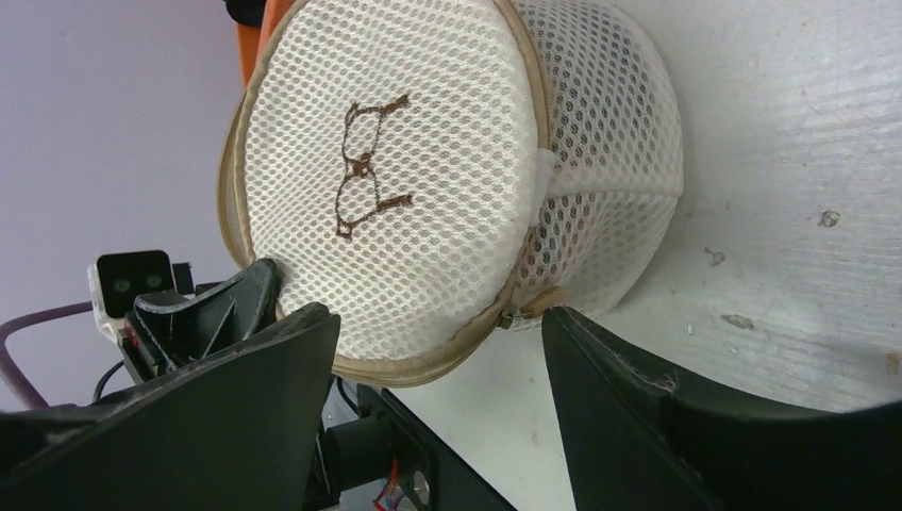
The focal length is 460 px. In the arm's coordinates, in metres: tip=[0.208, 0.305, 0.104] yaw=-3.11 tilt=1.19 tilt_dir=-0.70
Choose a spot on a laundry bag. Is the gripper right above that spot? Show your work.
Laundry bag: pixel (452, 167)
Spot straight below the gripper: (438, 311)
Error right in the image: about 0.004 m
Error up in the image: about 0.045 m
Image right, in the arm's axes = (cos(yaw), sin(yaw)) = (cos(-3.11), sin(-3.11)) = (-1.000, -0.032)
Image up, in the arm's axes = (-sin(yaw), cos(yaw)) = (0.032, -1.000)
Move = error right * image right + error up * image up = 0.004 * (-1.000, -0.032) + 0.045 * (0.032, -1.000) = (-0.003, -0.045) m
New position = tip + move = (0.208, 0.305) + (-0.003, -0.045) = (0.205, 0.260) m
Length of the move = sqrt((-0.003)^2 + (-0.045)^2) = 0.045 m
Lined up (within 0.02 m)? 0.045 >= 0.02, so no
